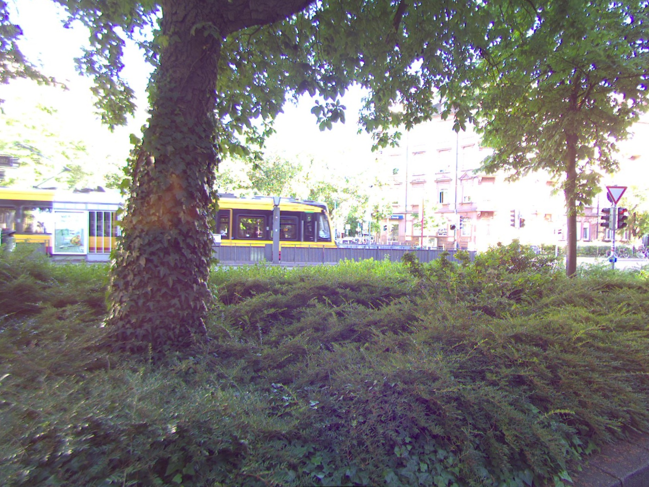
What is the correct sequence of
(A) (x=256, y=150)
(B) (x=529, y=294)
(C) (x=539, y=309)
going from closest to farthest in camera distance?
(C) (x=539, y=309), (B) (x=529, y=294), (A) (x=256, y=150)

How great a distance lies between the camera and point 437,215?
4414 cm

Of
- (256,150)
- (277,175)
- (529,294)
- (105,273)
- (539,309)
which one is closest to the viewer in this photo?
(105,273)

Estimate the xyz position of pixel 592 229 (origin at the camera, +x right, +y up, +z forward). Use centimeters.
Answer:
(3187, 157, 4605)

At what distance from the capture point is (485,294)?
16.8ft

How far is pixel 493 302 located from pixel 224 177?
135ft

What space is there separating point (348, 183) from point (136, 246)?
34038 millimetres

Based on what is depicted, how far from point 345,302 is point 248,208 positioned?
17023mm

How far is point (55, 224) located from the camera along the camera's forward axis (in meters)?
17.9

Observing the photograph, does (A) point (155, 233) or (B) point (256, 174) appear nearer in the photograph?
(A) point (155, 233)

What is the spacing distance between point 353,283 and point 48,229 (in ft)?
56.4

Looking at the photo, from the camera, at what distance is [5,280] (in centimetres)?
465

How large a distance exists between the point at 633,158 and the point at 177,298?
2334 inches

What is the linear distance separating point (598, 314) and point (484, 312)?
118 cm

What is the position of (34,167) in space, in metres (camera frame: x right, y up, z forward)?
(-25.12, 6.36, 35.93)

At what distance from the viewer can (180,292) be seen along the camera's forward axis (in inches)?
136

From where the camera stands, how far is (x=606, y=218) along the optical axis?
1558cm

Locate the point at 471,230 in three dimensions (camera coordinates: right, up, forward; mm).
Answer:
(15409, 1333, 41304)

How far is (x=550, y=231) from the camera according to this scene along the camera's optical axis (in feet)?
148

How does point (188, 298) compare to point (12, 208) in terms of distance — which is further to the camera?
point (12, 208)

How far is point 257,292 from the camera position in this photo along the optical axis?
4959mm

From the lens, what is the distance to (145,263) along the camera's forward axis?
3.31 meters

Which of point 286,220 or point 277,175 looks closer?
point 286,220
